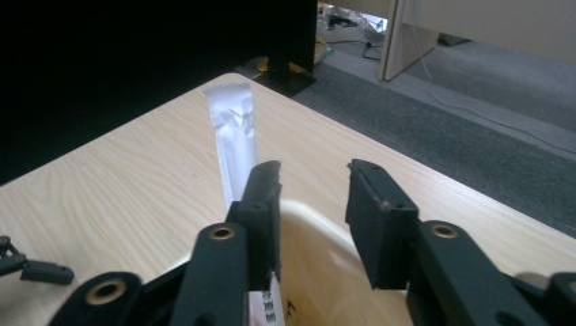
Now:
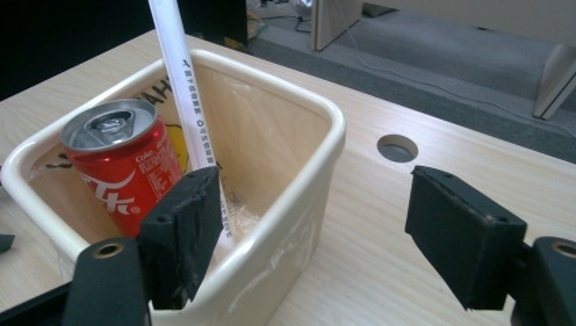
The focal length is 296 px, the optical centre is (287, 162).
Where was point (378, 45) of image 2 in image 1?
[454, 78]
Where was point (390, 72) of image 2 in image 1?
[468, 111]
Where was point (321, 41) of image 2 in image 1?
[390, 70]
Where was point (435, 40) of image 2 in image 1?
[524, 75]
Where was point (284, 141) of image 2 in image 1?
out of view
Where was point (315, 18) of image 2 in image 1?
[387, 46]
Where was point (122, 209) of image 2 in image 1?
out of view
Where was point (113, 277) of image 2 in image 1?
on the gripper
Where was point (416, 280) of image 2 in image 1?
out of view
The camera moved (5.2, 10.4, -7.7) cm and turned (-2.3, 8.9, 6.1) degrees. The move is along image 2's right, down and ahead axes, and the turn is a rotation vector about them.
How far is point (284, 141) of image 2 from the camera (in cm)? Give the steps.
In image 1: out of view, so can't triangulate
Estimated depth ≈ 24.1 cm
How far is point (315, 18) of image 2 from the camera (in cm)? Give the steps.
In image 1: (387, 46)
Lens distortion: small
Corrected for the turn = (387, 46) rotated by (2.3, -8.9, -6.1) degrees = (326, 29)
Disparity in x = 326 − 315 = 11 px
Pixels from centre = 326 − 287 = 39 px
Depth = (focal length × move right − pixels from centre × move ahead) ÷ disparity = (296 × 5.2 − 39 × (-7.7)) ÷ 11 = (1539.2 − (-300.3)) ÷ 11 = 1839.5 ÷ 11 = 167.2 cm
